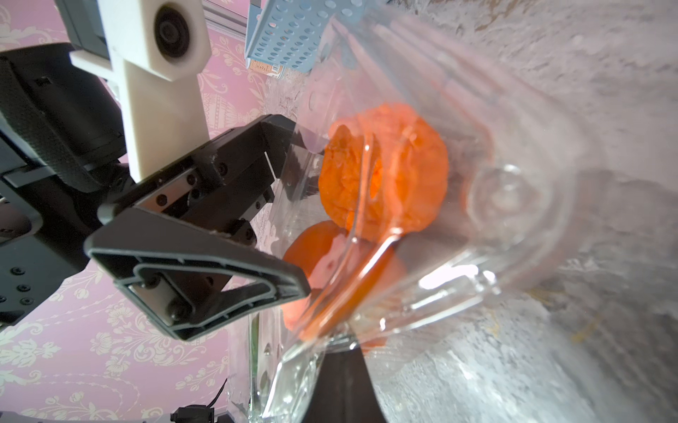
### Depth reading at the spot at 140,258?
10.5 centimetres.

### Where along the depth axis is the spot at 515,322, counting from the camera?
9.9 centimetres.

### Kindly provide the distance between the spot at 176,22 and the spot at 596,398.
21.5 centimetres.

